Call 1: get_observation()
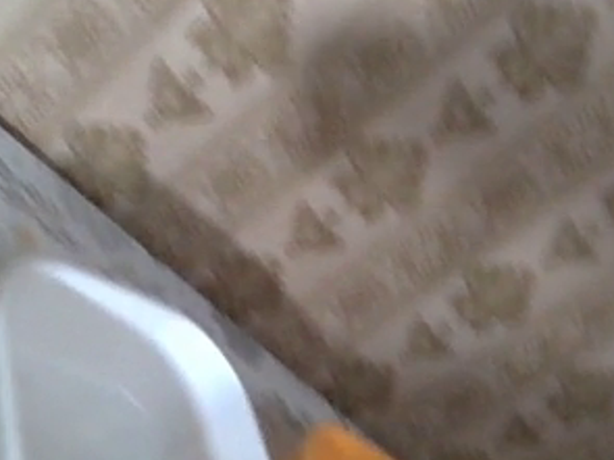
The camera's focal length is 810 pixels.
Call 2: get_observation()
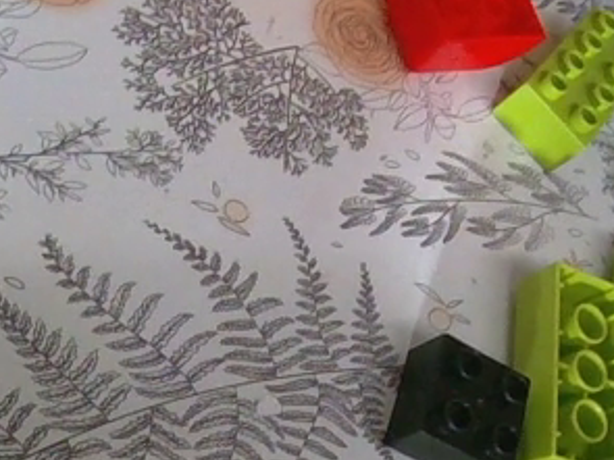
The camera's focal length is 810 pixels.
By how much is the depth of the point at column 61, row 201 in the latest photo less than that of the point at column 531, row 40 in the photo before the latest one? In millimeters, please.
330 mm
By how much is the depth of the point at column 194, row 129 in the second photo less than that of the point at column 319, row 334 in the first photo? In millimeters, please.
412 mm
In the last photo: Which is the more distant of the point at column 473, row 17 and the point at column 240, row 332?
The point at column 473, row 17
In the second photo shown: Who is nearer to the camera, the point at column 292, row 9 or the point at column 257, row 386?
The point at column 257, row 386
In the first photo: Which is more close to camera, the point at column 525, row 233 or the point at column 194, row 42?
The point at column 194, row 42
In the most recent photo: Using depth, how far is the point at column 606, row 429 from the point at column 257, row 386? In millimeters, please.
107 mm
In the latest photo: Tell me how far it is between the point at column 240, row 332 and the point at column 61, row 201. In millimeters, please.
60 mm
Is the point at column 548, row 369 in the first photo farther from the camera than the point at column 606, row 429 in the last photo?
Yes
